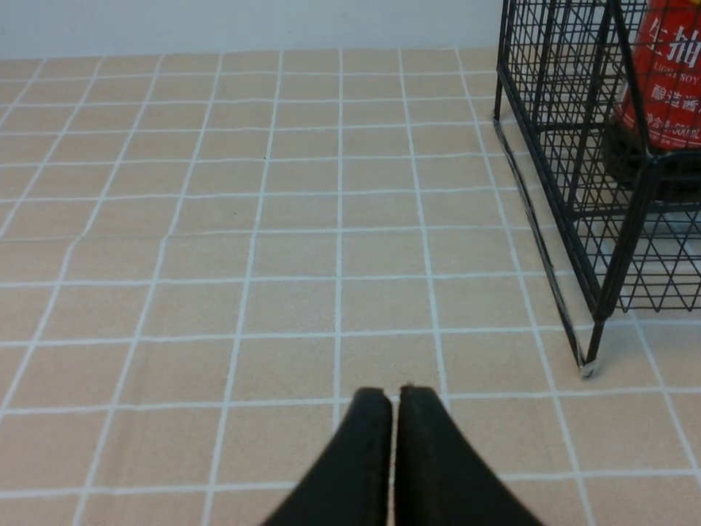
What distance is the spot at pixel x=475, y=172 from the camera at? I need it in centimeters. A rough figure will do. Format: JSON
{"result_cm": 42}

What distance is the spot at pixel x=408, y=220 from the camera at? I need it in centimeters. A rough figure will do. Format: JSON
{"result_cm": 39}

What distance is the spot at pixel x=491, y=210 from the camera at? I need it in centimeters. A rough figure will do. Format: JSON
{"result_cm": 39}

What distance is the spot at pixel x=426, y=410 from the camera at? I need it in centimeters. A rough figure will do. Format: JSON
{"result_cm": 10}

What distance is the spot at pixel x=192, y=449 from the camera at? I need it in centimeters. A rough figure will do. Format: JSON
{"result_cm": 27}

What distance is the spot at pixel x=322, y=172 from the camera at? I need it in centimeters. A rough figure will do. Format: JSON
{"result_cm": 43}

